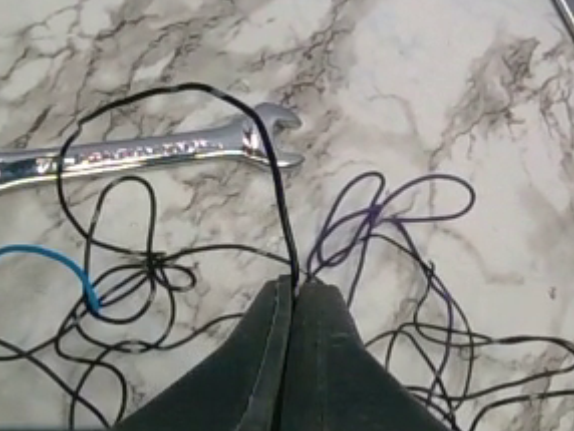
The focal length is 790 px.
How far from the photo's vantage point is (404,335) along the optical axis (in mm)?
328

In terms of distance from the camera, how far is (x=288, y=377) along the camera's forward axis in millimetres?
97

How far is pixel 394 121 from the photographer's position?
366 millimetres

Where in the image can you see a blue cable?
[19,251]

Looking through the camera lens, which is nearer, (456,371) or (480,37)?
(456,371)

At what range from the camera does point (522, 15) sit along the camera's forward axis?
17.60 inches

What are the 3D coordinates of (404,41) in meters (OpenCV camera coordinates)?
(0.059, -0.087, 0.389)

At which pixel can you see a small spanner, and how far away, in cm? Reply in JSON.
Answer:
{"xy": [93, 159], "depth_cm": 28.1}

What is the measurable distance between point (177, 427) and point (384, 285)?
25.7 cm

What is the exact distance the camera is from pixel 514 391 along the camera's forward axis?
34.9cm

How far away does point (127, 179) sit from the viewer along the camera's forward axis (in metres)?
0.289

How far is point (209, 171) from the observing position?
0.307 meters

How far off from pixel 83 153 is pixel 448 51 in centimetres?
20.8

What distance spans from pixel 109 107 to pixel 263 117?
6.3 cm

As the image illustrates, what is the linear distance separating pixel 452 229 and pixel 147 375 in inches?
6.39

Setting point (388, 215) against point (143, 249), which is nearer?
point (143, 249)

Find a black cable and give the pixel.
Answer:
(279, 221)

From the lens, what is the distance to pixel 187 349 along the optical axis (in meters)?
0.279

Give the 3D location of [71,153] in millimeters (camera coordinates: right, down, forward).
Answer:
(-75, -22, 278)
